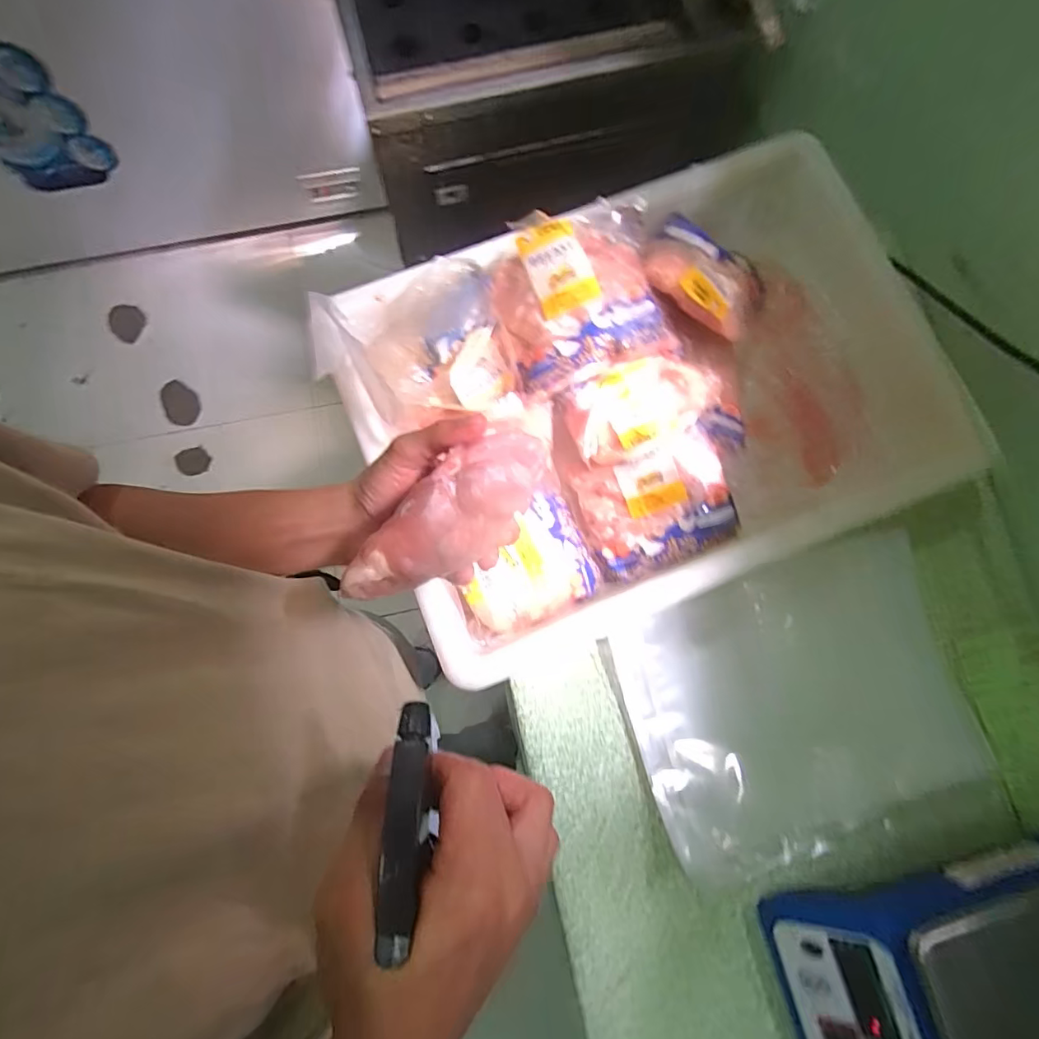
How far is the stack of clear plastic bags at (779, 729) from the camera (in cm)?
54.1
